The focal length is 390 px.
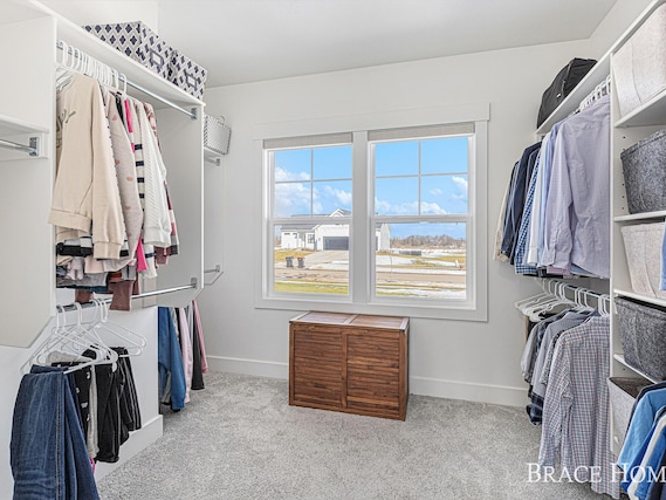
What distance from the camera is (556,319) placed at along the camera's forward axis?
2172mm

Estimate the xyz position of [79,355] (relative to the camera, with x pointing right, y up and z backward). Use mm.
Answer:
(-1011, -420, -1564)

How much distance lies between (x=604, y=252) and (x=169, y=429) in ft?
8.51

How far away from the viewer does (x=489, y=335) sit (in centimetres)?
295

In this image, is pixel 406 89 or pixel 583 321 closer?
pixel 583 321

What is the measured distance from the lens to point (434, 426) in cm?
252

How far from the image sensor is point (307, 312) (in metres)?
3.30

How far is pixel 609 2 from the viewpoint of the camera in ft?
7.62

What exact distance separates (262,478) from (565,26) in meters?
3.27

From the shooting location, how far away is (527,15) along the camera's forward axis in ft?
8.10

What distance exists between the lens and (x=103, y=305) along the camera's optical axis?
167 centimetres

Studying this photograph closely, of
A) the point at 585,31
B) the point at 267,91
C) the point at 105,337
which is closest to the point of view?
the point at 105,337

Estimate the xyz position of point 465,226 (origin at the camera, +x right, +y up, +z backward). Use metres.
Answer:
(1.04, 0.18, -3.07)

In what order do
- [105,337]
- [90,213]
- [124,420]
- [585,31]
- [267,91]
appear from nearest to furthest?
[90,213] → [124,420] → [105,337] → [585,31] → [267,91]

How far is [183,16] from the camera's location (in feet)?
8.21

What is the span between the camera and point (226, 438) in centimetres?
235

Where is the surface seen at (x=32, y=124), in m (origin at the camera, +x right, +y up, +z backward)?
(-0.94, 0.39, -1.23)

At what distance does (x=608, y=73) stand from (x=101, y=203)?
2.20 m

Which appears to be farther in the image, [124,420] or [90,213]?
[124,420]

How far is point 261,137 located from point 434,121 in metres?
1.47

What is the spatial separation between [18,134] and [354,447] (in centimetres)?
214

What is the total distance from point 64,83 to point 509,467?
2640 mm

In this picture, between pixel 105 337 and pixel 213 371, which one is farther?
pixel 213 371
